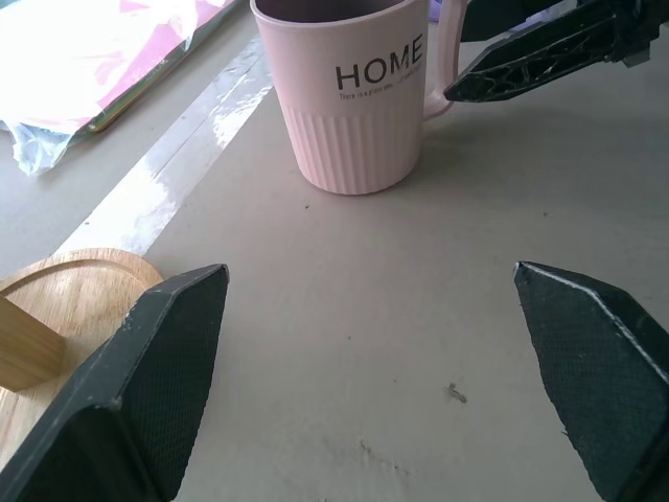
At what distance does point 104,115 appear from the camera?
0.318m

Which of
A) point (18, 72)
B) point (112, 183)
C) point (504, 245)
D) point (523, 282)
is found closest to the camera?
point (523, 282)

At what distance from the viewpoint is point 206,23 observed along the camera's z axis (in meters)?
0.380

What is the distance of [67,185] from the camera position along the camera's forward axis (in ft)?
0.904

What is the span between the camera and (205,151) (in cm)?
28.2

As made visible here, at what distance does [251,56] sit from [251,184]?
0.169 metres

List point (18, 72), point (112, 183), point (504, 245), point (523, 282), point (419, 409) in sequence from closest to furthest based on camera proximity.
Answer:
point (523, 282) < point (419, 409) < point (504, 245) < point (112, 183) < point (18, 72)

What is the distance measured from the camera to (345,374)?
0.554 ft

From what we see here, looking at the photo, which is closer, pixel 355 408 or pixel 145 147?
pixel 355 408

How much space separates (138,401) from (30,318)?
0.486 feet

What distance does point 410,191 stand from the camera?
0.750 ft

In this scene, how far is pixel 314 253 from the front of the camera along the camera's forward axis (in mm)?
211

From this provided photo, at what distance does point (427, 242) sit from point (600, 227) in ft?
0.275

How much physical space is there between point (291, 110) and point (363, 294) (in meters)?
0.096

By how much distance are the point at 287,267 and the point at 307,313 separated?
0.030 metres

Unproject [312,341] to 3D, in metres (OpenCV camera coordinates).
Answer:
(-0.010, 0.039, 0.180)

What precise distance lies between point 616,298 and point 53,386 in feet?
0.675

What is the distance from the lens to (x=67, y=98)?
0.329 meters

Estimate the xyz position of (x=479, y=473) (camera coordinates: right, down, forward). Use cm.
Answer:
(5.0, 7.6, 14.1)

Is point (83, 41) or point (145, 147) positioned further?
point (83, 41)

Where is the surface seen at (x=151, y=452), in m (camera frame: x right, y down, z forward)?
(-0.028, 0.031, 0.063)

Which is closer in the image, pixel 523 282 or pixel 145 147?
pixel 523 282

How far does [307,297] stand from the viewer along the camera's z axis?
0.195 meters
